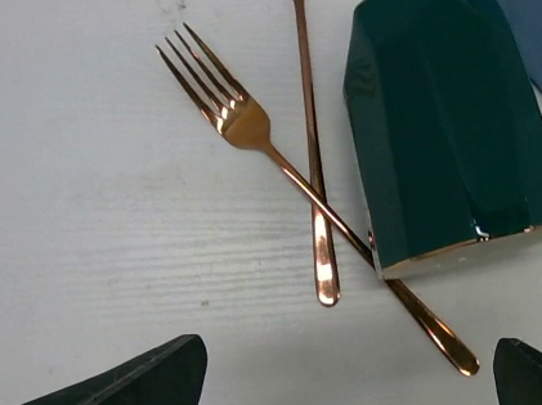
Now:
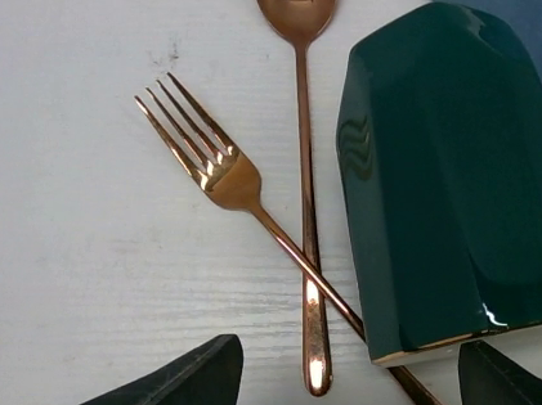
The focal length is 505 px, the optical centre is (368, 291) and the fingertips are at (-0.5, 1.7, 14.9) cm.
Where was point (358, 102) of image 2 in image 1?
[364, 54]
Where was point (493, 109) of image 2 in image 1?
[477, 64]
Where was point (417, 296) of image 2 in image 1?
[420, 215]
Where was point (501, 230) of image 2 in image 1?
[486, 163]
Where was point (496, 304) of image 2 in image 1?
[482, 220]
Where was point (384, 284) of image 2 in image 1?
[391, 207]
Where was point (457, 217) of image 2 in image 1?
[451, 153]
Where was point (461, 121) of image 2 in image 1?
[452, 73]
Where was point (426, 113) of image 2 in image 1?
[424, 67]
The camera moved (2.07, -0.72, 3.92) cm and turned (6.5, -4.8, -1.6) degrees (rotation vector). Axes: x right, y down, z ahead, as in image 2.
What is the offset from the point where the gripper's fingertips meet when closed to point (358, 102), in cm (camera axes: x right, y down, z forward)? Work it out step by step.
In image 1: (364, 54)
Lens distortion: small
With the camera's turn undone = (364, 54) rotated by (-6.5, 4.8, 1.6) degrees = (411, 121)
Shift in x = 411 - 358 = 53 px
Pixels from centre = 411 - 368 = 43 px
Depth = (focal length × move right - pixels from centre × move ahead) / shift = (505 × 2.07 - 43 × 3.92) / 53 = (1045.35 - 168.56) / 53 = 876.79 / 53 = 16.5 cm
Right of the camera = (x - centre x) × depth / focal length = (358 - 368) × 16.5 / 505 = -0.3 cm
Down from the camera = (y - centre y) × depth / focal length = (102 - 291) × 16.5 / 505 = -6.2 cm
Offset = (right, down, depth) - fingertips = (-0.3, -6.2, 16.5) - (-0.5, 1.7, 14.9) = (0.2, -7.9, 1.6) cm
Between the fingers? no
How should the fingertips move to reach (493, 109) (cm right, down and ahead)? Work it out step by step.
In image 1: (477, 64)
Lens distortion: small
With the camera's turn undone = (477, 64) rotated by (-6.5, 4.8, 1.6) degrees = (522, 129)
Shift in x = 522 - 493 = 29 px
Pixels from centre = 522 - 368 = 154 px
Depth = (focal length × move right - pixels from centre × move ahead) / shift = (505 × 2.07 - 154 × 3.92) / 29 = (1045.35 - 603.68) / 29 = 441.67 / 29 = 15.2 cm
Right of the camera = (x - centre x) × depth / focal length = (493 - 368) × 15.2 / 505 = 3.8 cm
Down from the camera = (y - centre y) × depth / focal length = (109 - 291) × 15.2 / 505 = -5.5 cm
Offset = (right, down, depth) - fingertips = (3.8, -5.5, 15.2) - (-0.5, 1.7, 14.9) = (4.3, -7.2, 0.3) cm
Between the fingers? no
